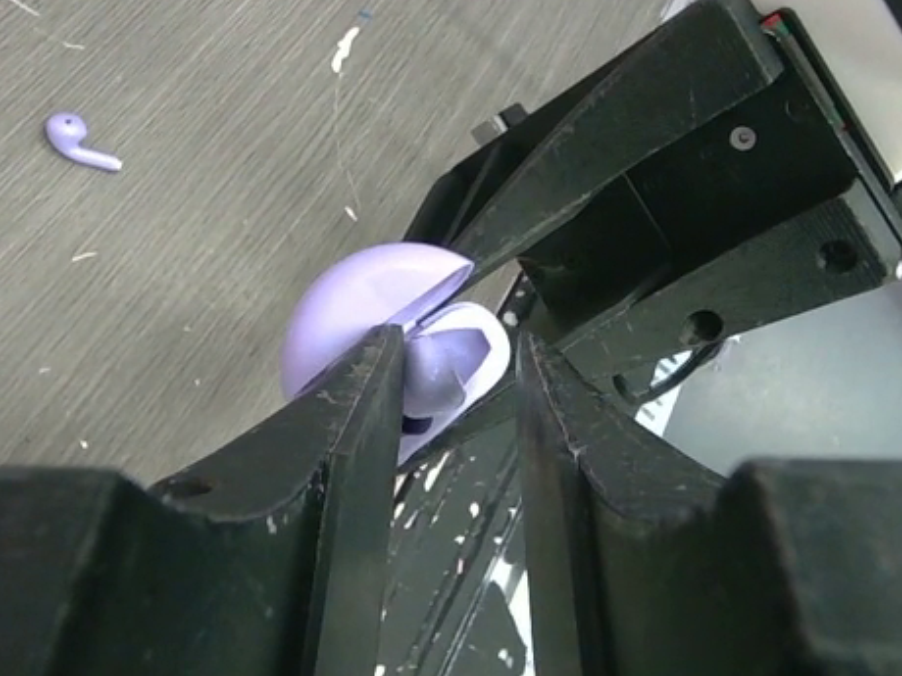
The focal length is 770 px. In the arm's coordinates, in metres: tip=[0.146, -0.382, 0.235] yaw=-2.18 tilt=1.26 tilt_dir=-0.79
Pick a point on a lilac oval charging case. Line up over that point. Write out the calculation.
Lilac oval charging case: pixel (395, 283)
Spot straight below the gripper: (426, 353)
Gap right in the picture ~ -0.012 m
Gap up in the picture ~ 0.011 m
Picture right, in the arm's axes = (cos(yaw), sin(yaw)) = (cos(-2.18), sin(-2.18)) = (-0.572, -0.820)
Picture up, in the arm's axes = (-sin(yaw), cos(yaw)) = (0.820, -0.572)
Move = gap right * picture right + gap up * picture up = -0.012 * (-0.572, -0.820) + 0.011 * (0.820, -0.572) = (0.016, 0.004) m
Goal = tip + move = (0.146, -0.382) + (0.016, 0.004) = (0.162, -0.378) m
Distance to move = sqrt(0.016**2 + 0.004**2) = 0.016 m
Lined up to begin with (within 0.02 m)? 0.016 < 0.02, so yes
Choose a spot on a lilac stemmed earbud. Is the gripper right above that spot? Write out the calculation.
Lilac stemmed earbud: pixel (63, 126)
Spot straight below the gripper: (426, 353)
Gap right in the picture ~ -0.074 m
Gap up in the picture ~ 0.120 m
Picture right, in the arm's axes = (cos(yaw), sin(yaw)) = (cos(-2.18), sin(-2.18)) = (-0.572, -0.820)
Picture up, in the arm's axes = (-sin(yaw), cos(yaw)) = (0.820, -0.572)
Move = gap right * picture right + gap up * picture up = -0.074 * (-0.572, -0.820) + 0.120 * (0.820, -0.572) = (0.141, -0.008) m
Goal = tip + move = (0.146, -0.382) + (0.141, -0.008) = (0.287, -0.390) m
Distance to move = sqrt(0.141**2 + (-0.008)**2) = 0.141 m
Lined up (within 0.02 m)? 0.141 >= 0.02, so no
